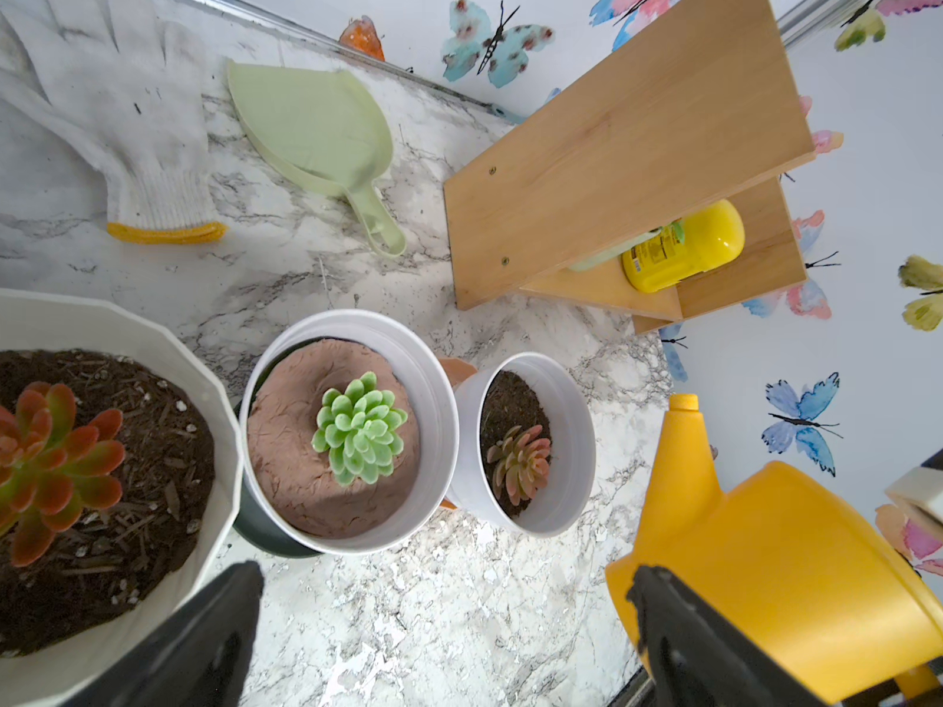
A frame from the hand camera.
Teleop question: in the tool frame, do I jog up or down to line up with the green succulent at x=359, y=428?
Down

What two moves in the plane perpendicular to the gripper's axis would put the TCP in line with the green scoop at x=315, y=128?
Left by 126 mm, up by 103 mm

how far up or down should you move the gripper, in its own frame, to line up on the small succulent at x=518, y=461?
Down by 115 mm

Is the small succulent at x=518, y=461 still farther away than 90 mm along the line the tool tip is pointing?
Yes

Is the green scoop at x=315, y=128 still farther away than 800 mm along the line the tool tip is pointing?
No

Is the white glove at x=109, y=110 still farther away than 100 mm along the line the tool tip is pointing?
Yes

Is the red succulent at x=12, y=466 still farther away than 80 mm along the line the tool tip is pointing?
No

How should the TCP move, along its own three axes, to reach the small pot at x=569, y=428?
Right by 110 mm, down by 124 mm, forward by 230 mm

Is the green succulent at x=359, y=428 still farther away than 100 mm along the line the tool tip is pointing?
Yes

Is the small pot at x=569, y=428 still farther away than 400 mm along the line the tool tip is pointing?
No

